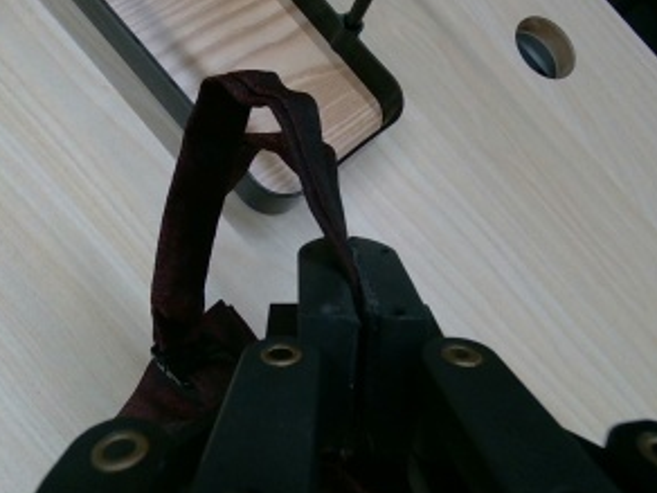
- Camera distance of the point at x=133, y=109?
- 24.2 centimeters or so.
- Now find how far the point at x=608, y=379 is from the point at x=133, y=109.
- I'd say 30.6 centimeters.
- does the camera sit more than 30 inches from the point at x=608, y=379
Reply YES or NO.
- NO
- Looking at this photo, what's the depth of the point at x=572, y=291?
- About 30.3 centimeters from the camera.
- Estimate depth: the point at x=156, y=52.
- It's about 24.4 centimeters away.
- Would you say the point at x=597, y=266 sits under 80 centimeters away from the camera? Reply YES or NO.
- YES
